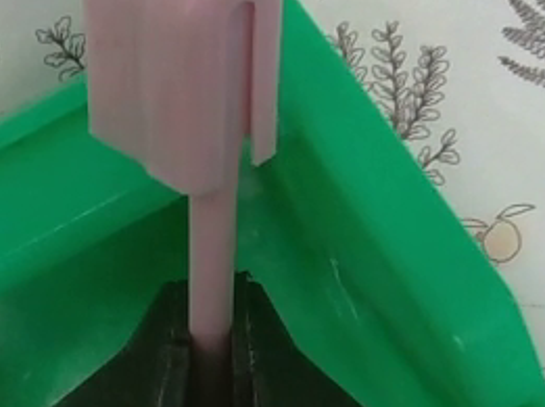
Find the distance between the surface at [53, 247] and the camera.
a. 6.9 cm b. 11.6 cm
b. 11.6 cm

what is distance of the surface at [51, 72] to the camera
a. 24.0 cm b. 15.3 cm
b. 15.3 cm

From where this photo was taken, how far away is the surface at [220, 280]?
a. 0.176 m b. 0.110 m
b. 0.110 m

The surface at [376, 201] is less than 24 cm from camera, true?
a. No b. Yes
b. Yes

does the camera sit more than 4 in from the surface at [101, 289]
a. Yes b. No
a. Yes

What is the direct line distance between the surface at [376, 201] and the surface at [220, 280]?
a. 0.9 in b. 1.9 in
a. 0.9 in

